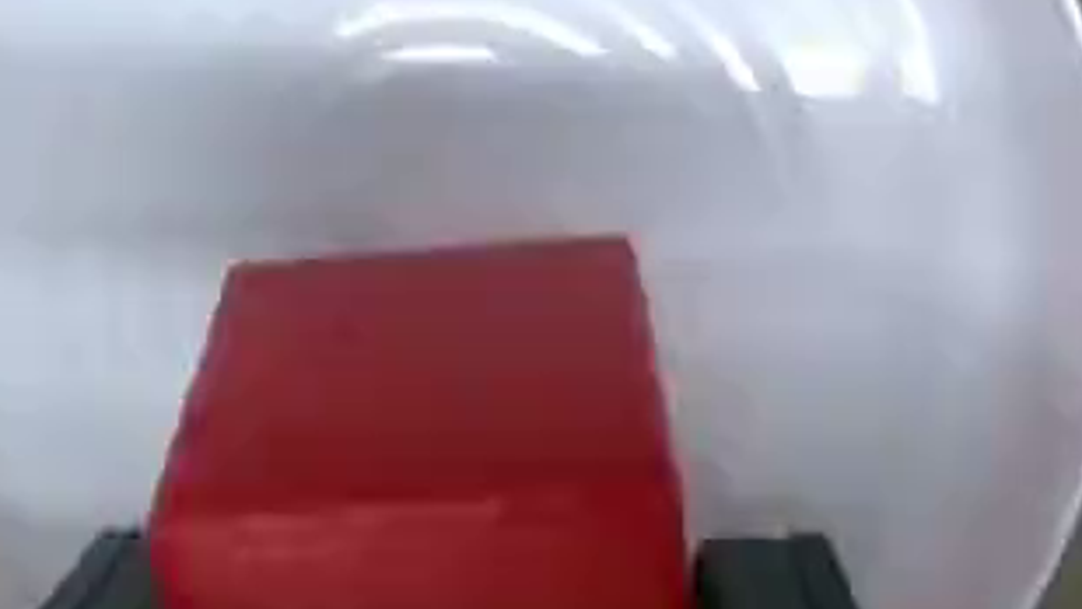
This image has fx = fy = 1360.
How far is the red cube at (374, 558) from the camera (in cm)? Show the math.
Actual size ≈ 4.5 cm
Edges: (157, 578), (680, 530)
Size in pixels = √((680 − 157)² + (578 − 530)²) = 525 px
Distance from the camera = focal length × actual size ÷ size in pixels = 1360 × 4.5 ÷ 525 = 11.7 cm
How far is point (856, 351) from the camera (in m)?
0.19
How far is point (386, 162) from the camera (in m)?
0.20
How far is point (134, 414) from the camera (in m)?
0.20
